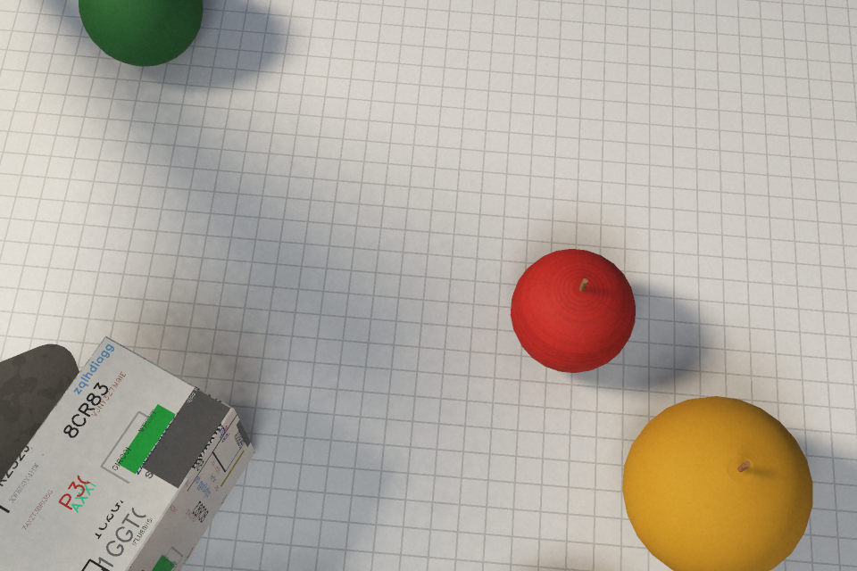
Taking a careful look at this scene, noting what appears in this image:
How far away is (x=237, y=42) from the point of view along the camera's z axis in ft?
2.07

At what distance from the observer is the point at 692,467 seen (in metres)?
0.47

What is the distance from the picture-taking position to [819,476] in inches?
21.34

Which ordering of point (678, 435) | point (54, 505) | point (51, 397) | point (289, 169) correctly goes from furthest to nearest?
1. point (289, 169)
2. point (51, 397)
3. point (678, 435)
4. point (54, 505)

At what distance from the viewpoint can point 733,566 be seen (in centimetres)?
46.7

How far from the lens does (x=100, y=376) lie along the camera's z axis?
18.46 inches

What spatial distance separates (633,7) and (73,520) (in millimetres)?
427

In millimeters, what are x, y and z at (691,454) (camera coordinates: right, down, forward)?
(114, 73, 469)

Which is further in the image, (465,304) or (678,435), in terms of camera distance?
(465,304)

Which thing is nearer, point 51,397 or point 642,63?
point 51,397

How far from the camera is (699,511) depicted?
462 millimetres

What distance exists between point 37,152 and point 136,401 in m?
0.20

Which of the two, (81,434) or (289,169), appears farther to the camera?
(289,169)

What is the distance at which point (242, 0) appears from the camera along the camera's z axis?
0.64 m

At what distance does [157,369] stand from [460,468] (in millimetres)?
159

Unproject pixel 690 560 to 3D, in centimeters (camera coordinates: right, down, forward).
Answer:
(11.4, 12.0, 47.1)

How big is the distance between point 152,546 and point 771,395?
314 mm

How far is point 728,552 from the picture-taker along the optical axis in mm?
463

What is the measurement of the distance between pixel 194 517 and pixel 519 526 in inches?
6.11

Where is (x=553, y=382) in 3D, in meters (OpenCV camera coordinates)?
(0.064, 0.050, 0.557)

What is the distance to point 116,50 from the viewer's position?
0.58 metres

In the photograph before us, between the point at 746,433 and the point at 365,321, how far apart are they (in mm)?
201

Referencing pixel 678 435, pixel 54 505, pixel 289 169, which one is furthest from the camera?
pixel 289 169
